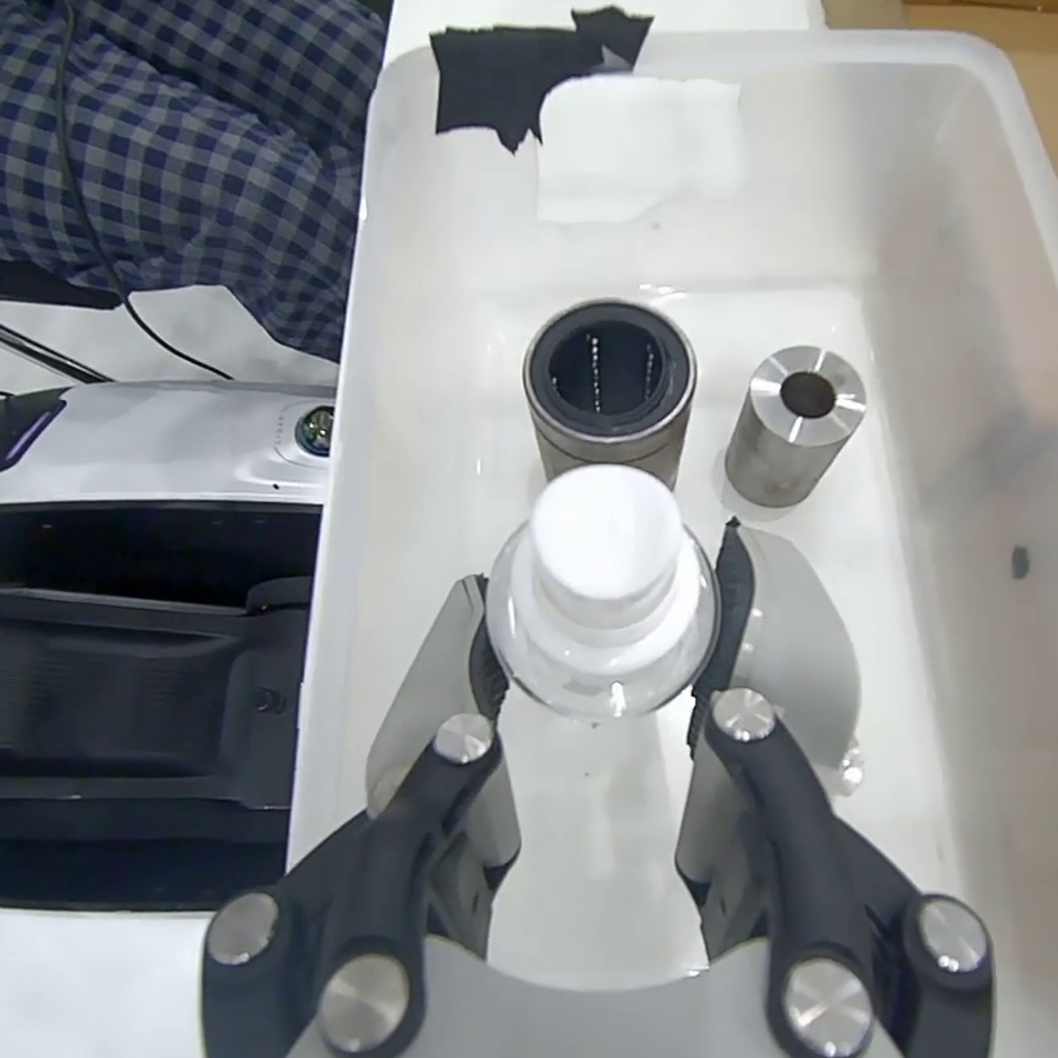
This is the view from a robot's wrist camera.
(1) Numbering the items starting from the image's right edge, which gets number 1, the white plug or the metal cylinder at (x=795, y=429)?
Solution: The metal cylinder.
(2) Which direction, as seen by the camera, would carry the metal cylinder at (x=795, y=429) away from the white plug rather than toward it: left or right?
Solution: Right.
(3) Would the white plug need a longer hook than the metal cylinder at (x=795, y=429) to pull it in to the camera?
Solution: No.
